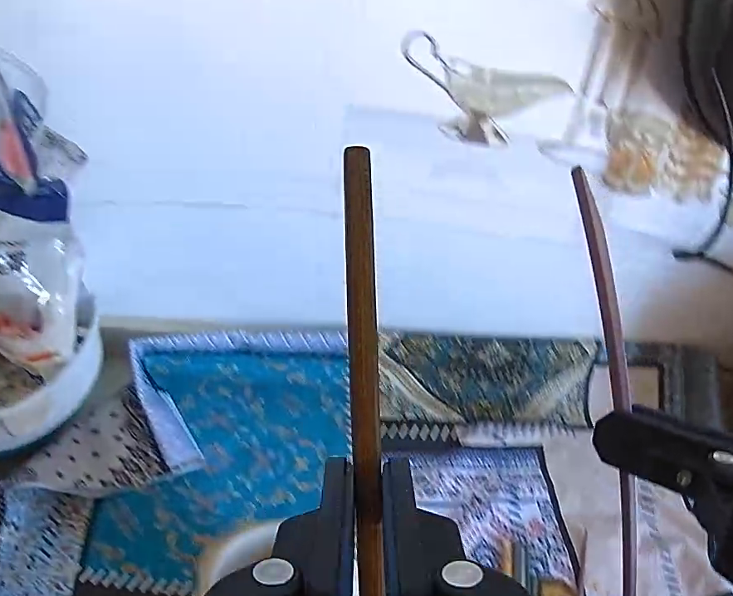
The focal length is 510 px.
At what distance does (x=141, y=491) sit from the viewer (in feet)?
1.22

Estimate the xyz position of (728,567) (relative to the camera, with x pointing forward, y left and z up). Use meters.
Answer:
(0.076, -0.077, -0.055)

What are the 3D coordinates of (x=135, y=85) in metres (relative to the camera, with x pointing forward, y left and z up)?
(0.341, 0.176, 0.168)

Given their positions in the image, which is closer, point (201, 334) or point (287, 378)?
point (201, 334)

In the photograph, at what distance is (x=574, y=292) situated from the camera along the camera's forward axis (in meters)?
0.47

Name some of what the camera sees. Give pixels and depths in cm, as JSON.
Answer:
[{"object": "brown chopstick", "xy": [361, 310], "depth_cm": 13.4}, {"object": "patterned cloth", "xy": [237, 409], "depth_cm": 45.7}]

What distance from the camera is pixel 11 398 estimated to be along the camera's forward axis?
1.086ft

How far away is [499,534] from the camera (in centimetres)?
38.5

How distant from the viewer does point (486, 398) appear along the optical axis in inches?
20.18

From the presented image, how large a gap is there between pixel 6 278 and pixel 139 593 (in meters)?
0.25

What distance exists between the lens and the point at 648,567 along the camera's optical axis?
14.27 inches

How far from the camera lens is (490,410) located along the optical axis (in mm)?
499

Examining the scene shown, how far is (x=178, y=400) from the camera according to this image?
455mm

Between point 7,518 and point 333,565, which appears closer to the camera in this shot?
point 333,565

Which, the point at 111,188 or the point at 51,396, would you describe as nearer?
the point at 51,396

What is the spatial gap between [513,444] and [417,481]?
10.6 centimetres

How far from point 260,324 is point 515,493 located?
0.29 meters

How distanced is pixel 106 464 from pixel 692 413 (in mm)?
601
